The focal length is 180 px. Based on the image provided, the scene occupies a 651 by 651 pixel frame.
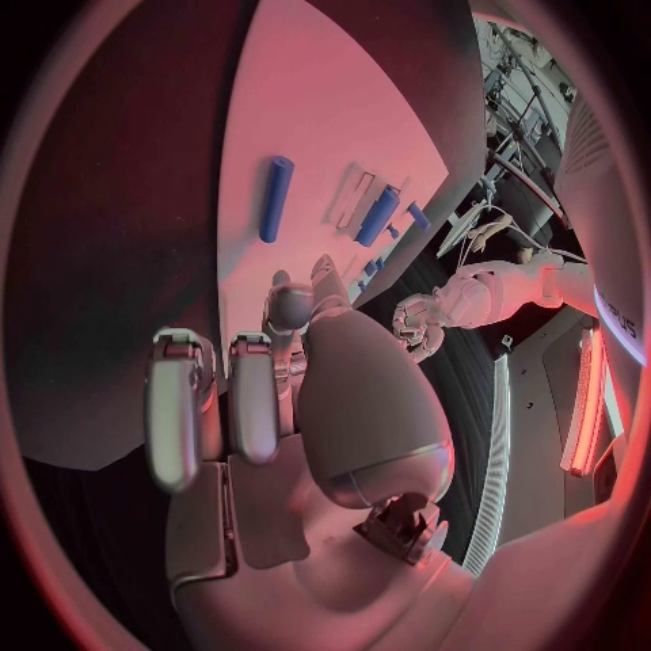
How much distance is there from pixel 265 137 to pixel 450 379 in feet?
5.919

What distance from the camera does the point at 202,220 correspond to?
9.7cm

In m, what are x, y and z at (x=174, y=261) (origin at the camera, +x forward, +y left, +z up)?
(0.100, 0.103, 0.036)

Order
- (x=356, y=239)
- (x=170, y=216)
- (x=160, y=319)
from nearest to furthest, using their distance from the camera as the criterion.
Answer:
(x=170, y=216) → (x=160, y=319) → (x=356, y=239)

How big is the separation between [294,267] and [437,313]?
12.97 inches

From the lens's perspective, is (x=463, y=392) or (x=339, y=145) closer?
(x=339, y=145)

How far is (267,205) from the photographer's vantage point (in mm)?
108

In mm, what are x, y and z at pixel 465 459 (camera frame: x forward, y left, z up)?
(1100, -1237, -920)

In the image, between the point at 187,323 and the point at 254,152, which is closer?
the point at 254,152

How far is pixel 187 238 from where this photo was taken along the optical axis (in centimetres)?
9.7

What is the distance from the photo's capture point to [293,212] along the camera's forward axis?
0.141 meters

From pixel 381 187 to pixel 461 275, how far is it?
12.28 inches

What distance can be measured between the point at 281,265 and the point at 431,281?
2204 millimetres

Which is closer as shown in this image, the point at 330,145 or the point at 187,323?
the point at 330,145

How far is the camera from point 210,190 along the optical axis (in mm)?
87

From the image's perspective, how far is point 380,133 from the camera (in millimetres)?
123

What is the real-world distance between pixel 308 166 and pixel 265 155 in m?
0.037

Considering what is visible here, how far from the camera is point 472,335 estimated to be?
77.68 inches

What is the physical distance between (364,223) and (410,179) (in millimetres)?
102

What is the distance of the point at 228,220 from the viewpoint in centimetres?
10.8

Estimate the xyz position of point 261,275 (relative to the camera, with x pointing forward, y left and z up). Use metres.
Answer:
(0.176, 0.061, 0.040)

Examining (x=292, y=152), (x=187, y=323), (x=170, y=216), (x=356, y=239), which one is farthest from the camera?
(x=356, y=239)

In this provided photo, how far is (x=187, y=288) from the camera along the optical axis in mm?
125
